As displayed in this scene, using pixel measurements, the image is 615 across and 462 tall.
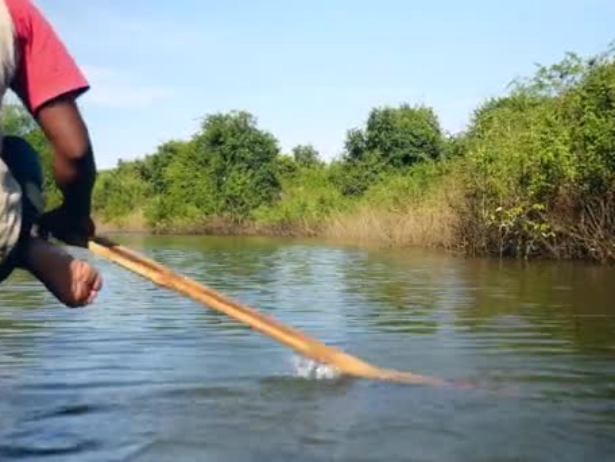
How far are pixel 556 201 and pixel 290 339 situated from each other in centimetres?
1497

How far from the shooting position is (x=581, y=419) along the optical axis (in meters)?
4.16

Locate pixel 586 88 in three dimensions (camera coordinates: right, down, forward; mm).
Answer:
(5230, -2674, 16923)

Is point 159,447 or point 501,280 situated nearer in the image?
point 159,447

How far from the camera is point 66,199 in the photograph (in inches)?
114

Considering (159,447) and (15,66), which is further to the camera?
(159,447)

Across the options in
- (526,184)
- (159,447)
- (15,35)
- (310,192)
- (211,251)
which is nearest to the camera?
(15,35)

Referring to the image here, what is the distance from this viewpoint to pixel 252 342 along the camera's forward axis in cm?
663

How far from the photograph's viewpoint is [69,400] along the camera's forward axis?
178 inches

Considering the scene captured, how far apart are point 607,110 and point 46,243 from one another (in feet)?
48.7

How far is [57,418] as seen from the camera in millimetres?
4093

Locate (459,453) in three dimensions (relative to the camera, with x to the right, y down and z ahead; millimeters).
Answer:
(603, 882, 3566)

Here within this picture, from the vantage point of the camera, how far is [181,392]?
4756mm

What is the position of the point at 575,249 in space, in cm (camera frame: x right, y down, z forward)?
(552, 38, 1859)

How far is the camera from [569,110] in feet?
57.3

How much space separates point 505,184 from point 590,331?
38.3ft

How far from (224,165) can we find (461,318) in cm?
4358

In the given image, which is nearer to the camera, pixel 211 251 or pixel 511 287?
pixel 511 287

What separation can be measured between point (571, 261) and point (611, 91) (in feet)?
12.8

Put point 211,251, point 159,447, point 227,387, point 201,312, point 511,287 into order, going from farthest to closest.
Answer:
point 211,251 → point 511,287 → point 201,312 → point 227,387 → point 159,447

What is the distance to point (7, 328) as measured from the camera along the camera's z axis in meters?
7.45

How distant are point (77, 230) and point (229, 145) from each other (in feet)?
158

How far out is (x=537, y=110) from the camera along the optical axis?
60.7 feet
